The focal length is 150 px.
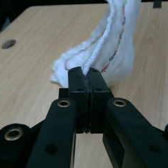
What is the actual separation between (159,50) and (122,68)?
0.205 meters

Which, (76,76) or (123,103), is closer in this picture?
(123,103)

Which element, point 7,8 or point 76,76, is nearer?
point 76,76

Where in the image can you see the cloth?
(106, 52)

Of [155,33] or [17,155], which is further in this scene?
[155,33]

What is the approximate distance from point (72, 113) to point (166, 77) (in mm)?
272

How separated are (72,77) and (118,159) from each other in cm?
5.5

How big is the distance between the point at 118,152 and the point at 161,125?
0.634 ft

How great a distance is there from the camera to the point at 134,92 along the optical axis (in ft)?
0.921

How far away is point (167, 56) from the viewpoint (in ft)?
1.063

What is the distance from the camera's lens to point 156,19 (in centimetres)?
41.4

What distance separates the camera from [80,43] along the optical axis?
1.306 ft

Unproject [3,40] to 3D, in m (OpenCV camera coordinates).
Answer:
(-0.265, -0.144, 0.480)

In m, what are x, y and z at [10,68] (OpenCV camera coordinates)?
(-0.190, -0.041, 0.380)

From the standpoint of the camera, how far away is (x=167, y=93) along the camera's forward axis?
0.269m

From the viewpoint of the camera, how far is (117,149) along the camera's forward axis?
0.244 feet

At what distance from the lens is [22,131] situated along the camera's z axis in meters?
0.059

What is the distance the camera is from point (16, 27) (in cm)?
52.2
